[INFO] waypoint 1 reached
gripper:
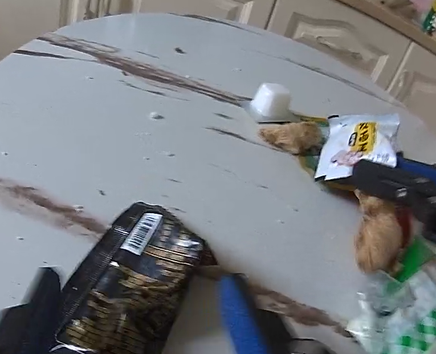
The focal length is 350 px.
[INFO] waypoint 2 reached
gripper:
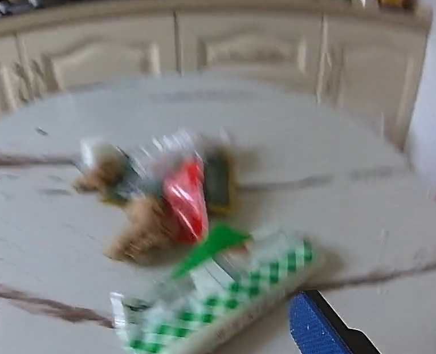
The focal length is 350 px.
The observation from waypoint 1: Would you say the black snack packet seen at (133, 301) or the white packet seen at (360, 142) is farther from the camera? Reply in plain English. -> The white packet, it's more distant.
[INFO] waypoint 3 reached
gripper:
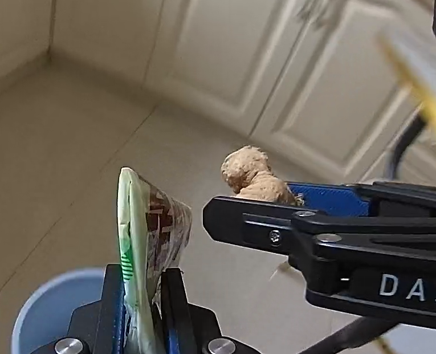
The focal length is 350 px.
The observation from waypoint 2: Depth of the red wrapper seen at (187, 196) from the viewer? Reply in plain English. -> Somewhere near 29.4 cm.
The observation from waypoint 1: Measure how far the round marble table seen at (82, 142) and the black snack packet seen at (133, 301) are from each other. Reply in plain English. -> 11.7 cm
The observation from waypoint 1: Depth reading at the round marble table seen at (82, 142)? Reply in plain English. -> Depth: 21.2 cm.
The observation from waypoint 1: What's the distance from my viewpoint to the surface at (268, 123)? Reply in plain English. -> Looks like 29.6 cm.
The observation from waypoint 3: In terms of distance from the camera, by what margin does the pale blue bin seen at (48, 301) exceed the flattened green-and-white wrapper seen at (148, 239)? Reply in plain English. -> I'd say 48.2 cm.
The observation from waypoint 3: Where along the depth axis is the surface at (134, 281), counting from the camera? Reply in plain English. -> It's about 9.0 cm away.
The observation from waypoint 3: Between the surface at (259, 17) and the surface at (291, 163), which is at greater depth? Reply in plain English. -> the surface at (291, 163)
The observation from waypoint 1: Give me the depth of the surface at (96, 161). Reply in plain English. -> The surface at (96, 161) sits about 20.5 cm away.
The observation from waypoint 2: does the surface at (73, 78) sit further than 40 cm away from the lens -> Yes.
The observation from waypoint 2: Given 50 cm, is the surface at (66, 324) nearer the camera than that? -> Yes.
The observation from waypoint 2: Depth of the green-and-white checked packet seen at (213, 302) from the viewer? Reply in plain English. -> It's roughly 20.7 cm from the lens.
